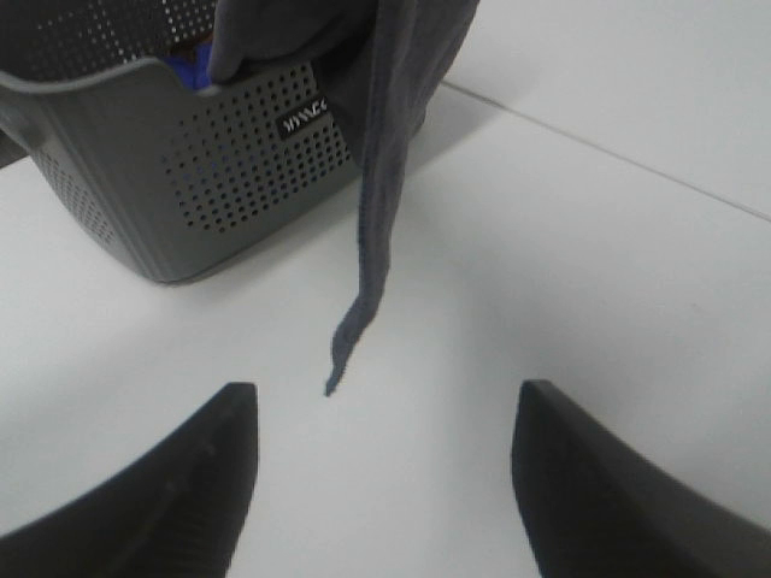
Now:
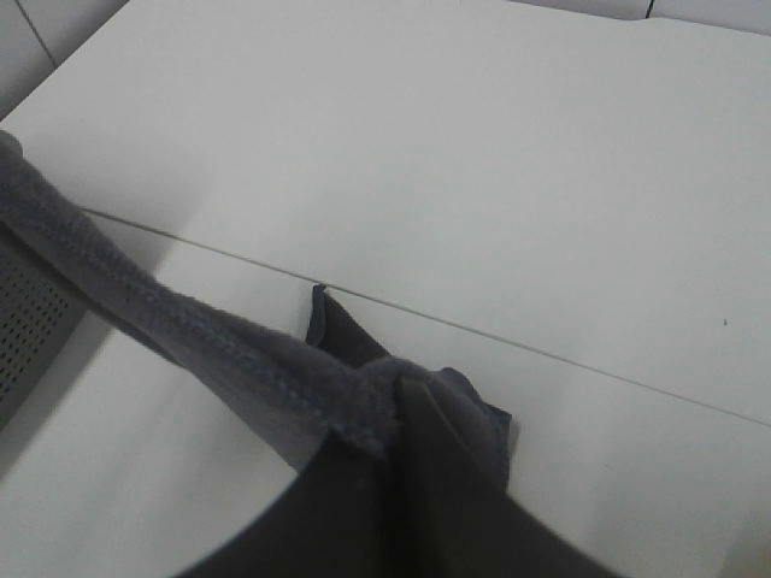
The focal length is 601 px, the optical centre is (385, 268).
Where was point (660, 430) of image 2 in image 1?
out of view
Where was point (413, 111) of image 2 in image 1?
[765, 30]
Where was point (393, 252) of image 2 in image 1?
[731, 141]
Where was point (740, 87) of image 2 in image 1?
out of view
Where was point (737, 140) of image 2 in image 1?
out of view
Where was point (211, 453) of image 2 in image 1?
[490, 261]
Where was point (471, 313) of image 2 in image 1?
out of view
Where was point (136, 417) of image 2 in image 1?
[416, 208]
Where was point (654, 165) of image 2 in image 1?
out of view
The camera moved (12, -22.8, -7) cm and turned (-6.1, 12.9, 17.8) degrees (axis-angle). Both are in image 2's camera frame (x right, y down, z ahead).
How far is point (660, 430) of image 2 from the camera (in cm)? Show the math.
In image 1: out of view, so can't triangulate
Depth ≈ 54.1 cm
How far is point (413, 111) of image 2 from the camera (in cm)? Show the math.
In image 1: (765, 30)
Lens distortion: small
Without the rotation = (765, 30) rotated by (6.1, -12.9, -17.8) degrees = (521, -102)
Parallax in y = -102 − 111 = -213 px
Pixels from centre = -102 − 268 = -370 px
Depth = (focal length × move down − pixels from centre × move ahead) ÷ parallax = (601 × (-22.8) − (-370) × (-7)) ÷ (-213) = (-13702.8 − 2590) ÷ (-213) = -16292.8 ÷ (-213) = 76.5 cm
